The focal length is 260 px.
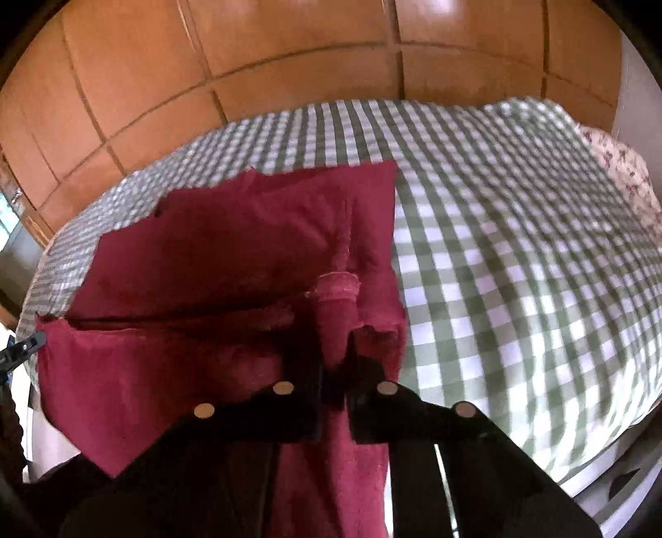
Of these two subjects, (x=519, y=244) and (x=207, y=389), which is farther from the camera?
(x=519, y=244)

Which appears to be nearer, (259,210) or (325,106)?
(259,210)

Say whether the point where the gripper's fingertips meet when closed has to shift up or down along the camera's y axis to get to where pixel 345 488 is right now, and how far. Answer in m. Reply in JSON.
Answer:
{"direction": "down", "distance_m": 0.061}

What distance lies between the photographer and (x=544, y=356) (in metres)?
0.125

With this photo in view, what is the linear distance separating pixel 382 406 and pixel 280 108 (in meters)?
0.580

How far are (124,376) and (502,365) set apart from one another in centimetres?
26.6

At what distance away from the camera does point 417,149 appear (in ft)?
0.978

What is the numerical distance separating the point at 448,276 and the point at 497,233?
7.3cm

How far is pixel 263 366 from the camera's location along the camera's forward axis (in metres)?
0.141

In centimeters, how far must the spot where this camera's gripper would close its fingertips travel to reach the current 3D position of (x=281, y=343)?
3.8

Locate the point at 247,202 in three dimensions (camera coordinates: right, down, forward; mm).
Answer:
(-74, -67, 208)

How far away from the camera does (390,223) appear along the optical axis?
191 millimetres

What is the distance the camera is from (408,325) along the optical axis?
6.43 inches

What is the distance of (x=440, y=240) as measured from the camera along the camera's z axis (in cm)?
20.2

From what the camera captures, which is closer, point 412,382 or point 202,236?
point 412,382

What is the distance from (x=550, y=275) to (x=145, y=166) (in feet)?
2.626

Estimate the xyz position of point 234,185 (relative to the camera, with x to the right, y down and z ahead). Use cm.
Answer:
(-11.3, -11.0, 26.8)

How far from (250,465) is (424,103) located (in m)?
0.530

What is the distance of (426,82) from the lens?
396mm

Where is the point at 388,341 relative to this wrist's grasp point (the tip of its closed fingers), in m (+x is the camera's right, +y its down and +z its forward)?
(0.030, -0.002, 0.010)

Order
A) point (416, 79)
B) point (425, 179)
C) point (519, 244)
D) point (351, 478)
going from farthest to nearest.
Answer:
point (416, 79)
point (425, 179)
point (519, 244)
point (351, 478)

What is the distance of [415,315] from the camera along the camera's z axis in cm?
16.7

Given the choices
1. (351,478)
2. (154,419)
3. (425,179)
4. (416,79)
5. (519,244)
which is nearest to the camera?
(351,478)

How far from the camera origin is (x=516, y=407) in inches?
4.50

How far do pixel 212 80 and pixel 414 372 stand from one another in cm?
62.6

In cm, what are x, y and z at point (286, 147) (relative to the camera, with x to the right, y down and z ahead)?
(-6.9, -20.1, 34.7)

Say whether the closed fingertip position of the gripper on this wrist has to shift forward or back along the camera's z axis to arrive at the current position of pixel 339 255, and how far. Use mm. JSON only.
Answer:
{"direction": "forward", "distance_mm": 44}
